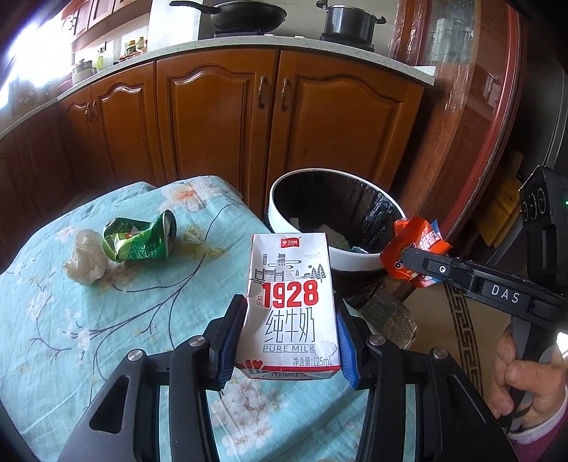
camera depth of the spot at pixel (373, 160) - 72.6 centimeters
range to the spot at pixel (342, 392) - 15.2 centimeters
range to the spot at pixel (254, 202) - 91.4 centimeters
